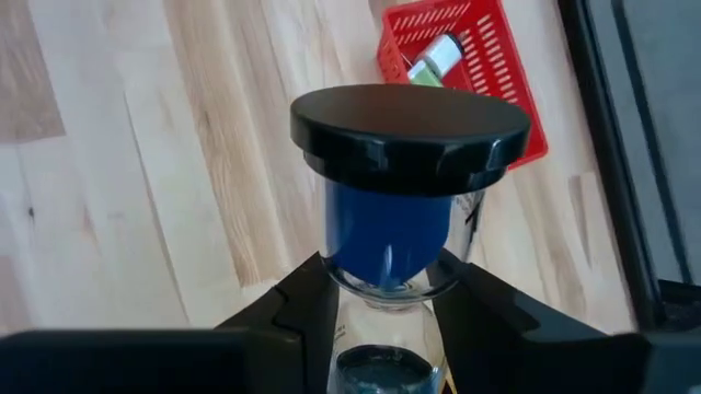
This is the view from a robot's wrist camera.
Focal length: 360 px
Find the depth of the blue ink bottle at (391, 219). I need it in centimeters. Number only.
6.0
What depth would a depth sensor at the camera report for pixel (563, 31) in centimeters? Number only.
39.6
Please report the distance between the lens and pixel (479, 379). I need it in centimeters. Number only.
7.2
